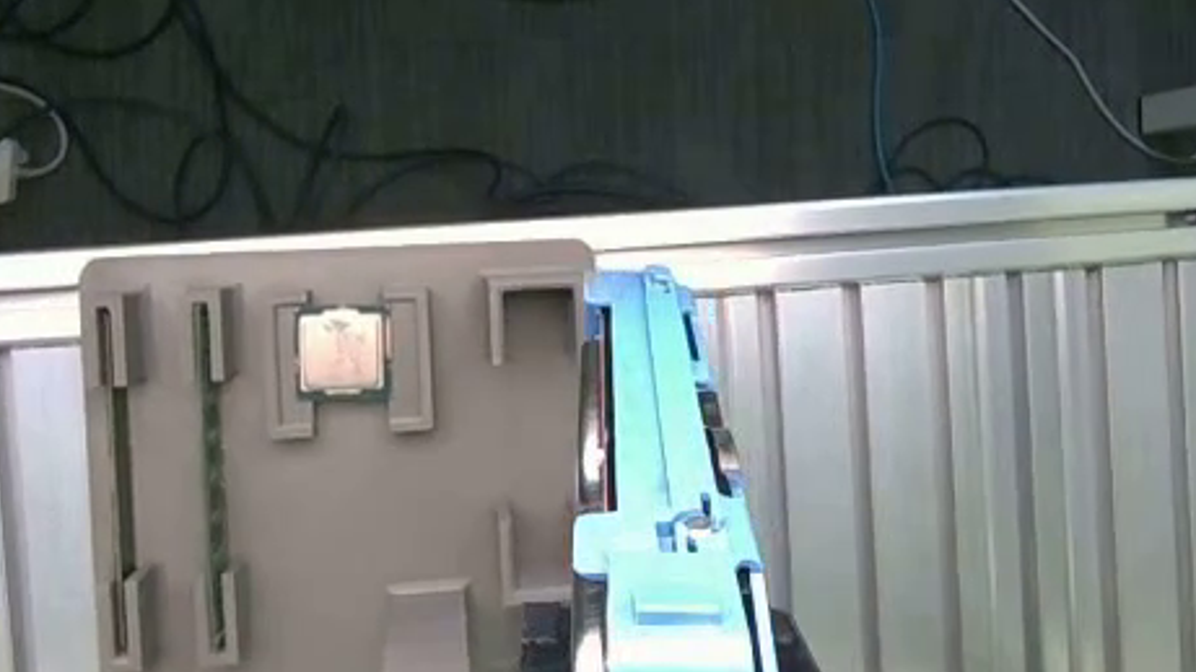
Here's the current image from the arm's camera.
Prompt: will need to grip the processor chip @ (341, 338), how wide is it
Measure in meters.
Response: 0.035 metres.

